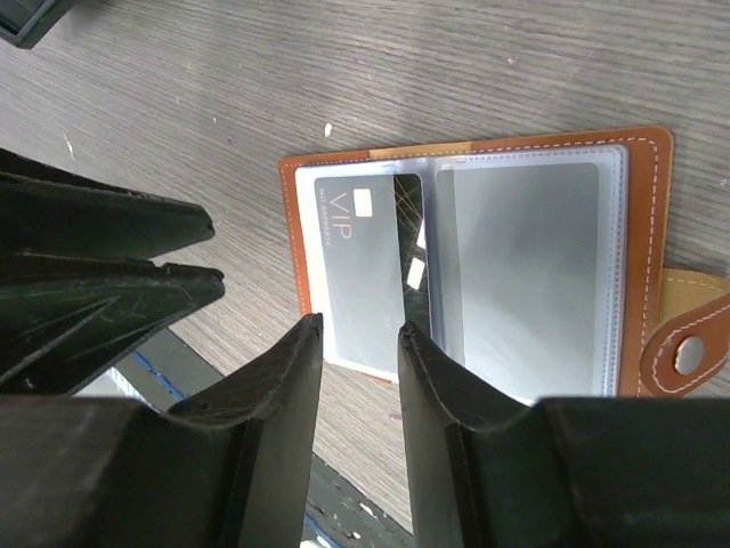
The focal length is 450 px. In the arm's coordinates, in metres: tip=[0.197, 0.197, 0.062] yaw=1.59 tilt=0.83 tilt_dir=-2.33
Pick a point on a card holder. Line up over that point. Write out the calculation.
Card holder: pixel (667, 307)
Spot straight below the gripper: (415, 296)
Error right in the image ≈ 0.082 m
Error up in the image ≈ 0.013 m, ignoring height (the point only appears below the landing spot because of the viewpoint)
Image right, in the arm's axes = (cos(yaw), sin(yaw)) = (cos(1.59), sin(1.59)) = (-0.019, 1.000)
Image up, in the arm's axes = (-sin(yaw), cos(yaw)) = (-1.000, -0.019)
Move = error right × image right + error up × image up = 0.082 × (-0.019, 1.000) + 0.013 × (-1.000, -0.019) = (-0.015, 0.082) m
Goal = tip + move = (0.197, 0.197) + (-0.015, 0.082) = (0.182, 0.279) m
Distance to move = √((-0.015)² + 0.082²) = 0.083 m
Lined up to begin with (within 0.02 m)? 0.083 ≥ 0.02, so no
